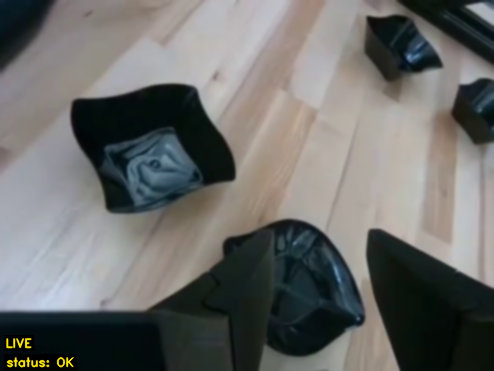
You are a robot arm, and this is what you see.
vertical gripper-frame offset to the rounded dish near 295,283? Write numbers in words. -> down eight centimetres
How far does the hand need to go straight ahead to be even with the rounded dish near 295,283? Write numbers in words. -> ten centimetres
